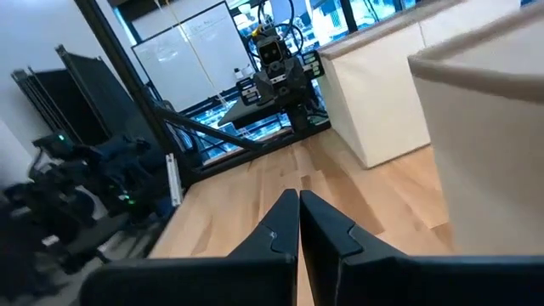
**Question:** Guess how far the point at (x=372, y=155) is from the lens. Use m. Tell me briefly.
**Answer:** Approximately 0.462 m.

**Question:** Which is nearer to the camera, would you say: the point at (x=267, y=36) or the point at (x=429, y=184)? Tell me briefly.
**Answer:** Should be the point at (x=429, y=184).

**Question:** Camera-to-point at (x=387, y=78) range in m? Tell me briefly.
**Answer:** About 0.402 m.

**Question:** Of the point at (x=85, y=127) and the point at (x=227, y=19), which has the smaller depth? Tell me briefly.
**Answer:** Looks like the point at (x=85, y=127).

